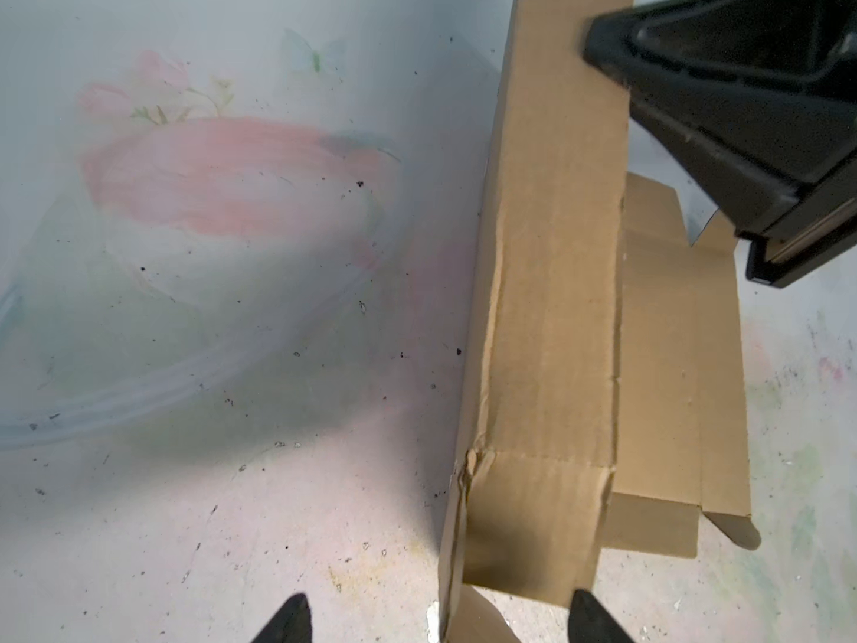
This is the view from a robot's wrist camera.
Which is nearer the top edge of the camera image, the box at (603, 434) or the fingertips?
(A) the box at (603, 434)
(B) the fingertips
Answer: (A) the box at (603, 434)
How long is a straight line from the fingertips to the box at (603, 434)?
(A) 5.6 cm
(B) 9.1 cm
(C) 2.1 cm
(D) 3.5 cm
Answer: (A) 5.6 cm
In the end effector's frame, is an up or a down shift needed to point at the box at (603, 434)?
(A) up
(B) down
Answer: (A) up
